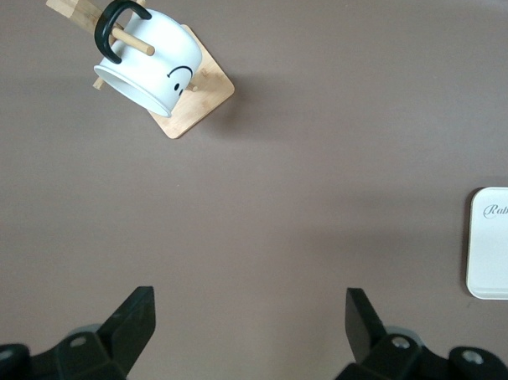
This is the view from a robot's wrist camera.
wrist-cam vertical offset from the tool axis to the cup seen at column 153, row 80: Up 6.1 inches
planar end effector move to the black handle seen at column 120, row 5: Left 5.3 inches, up 8.6 inches
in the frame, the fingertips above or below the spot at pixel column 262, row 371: Above
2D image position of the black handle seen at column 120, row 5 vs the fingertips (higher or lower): Higher
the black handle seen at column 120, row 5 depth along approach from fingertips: 6.4 inches
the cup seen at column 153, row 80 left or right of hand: Left
